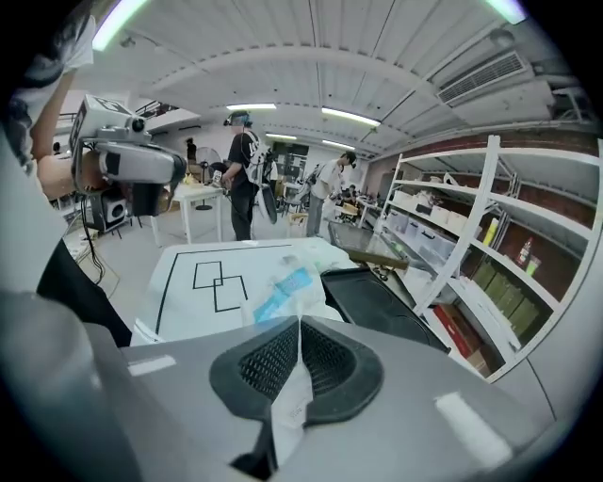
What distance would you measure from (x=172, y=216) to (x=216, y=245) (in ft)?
9.739

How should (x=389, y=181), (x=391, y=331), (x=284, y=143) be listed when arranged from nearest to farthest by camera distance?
(x=391, y=331) → (x=389, y=181) → (x=284, y=143)

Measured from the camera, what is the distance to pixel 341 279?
287 mm

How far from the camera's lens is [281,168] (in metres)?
5.504

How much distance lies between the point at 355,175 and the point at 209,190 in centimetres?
579.6

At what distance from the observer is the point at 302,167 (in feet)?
17.695

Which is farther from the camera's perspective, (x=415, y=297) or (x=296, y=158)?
(x=296, y=158)

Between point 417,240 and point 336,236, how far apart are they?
43.44 inches

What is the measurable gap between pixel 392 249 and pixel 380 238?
0.688 feet

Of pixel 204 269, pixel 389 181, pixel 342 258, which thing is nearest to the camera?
pixel 204 269

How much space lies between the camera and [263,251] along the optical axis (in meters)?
0.454

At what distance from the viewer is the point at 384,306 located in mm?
233

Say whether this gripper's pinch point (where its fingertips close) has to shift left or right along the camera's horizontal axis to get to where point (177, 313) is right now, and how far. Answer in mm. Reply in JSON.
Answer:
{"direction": "left", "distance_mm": 226}

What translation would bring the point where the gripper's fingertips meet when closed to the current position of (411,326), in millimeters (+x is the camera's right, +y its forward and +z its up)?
(201, 85, -94)

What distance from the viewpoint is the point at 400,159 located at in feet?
7.356

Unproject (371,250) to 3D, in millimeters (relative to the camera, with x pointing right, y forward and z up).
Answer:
(532, 1004, -59)

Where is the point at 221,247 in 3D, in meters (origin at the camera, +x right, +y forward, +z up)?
(-0.255, 0.424, -0.013)

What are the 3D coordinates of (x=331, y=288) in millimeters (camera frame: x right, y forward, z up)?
(57, 257, -85)

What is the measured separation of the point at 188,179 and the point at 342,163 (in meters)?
2.246

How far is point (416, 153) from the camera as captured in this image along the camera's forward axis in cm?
255.9

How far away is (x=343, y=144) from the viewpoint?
4.472 metres

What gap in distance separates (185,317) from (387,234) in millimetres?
2841

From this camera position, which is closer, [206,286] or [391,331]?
[391,331]

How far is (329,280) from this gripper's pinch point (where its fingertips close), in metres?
0.182

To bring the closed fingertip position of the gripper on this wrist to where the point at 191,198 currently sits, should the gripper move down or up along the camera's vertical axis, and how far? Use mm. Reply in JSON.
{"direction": "up", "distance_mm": 471}

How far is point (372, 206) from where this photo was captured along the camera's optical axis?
12.571 ft

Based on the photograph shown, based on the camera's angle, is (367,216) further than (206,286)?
Yes
